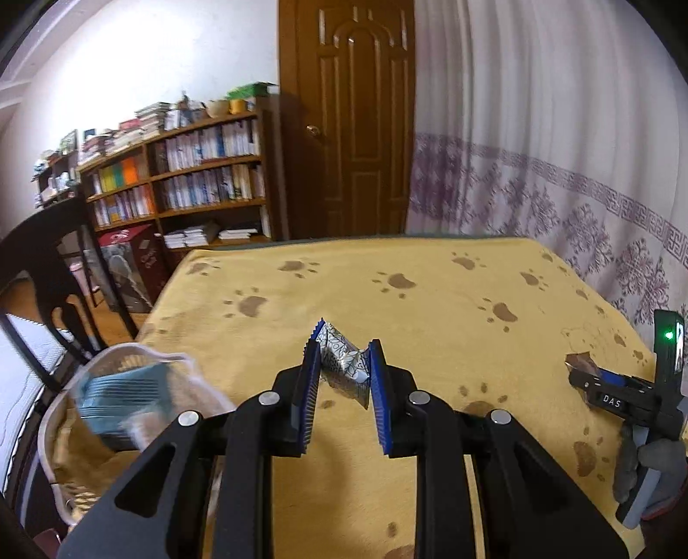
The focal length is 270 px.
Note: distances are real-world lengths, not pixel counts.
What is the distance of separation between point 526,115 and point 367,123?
100.5 cm

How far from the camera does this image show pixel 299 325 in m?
0.321

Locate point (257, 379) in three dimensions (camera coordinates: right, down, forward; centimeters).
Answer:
(-8.9, 10.3, 25.2)

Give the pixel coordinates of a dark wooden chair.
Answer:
(45,274)

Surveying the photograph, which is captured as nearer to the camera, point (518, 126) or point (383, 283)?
point (383, 283)

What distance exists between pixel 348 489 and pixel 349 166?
1633mm

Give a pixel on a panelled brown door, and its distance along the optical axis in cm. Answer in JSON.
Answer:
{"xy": [357, 118], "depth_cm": 139.0}

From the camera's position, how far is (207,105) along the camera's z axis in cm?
113.5

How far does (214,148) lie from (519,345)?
164.0 centimetres

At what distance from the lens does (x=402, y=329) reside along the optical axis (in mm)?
319

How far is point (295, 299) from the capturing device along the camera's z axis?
1.192ft

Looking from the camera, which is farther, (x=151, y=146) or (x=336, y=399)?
(x=151, y=146)

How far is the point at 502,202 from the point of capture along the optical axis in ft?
2.688

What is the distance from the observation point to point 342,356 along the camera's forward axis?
123mm

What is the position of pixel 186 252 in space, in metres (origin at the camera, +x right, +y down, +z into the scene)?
(-1.059, -0.184, 1.572)

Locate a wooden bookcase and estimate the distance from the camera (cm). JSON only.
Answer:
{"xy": [183, 171], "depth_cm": 130.5}

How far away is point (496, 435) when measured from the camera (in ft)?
0.180

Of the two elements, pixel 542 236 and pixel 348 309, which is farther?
pixel 542 236

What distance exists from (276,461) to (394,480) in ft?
0.325

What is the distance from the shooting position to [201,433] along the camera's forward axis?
0.057 meters
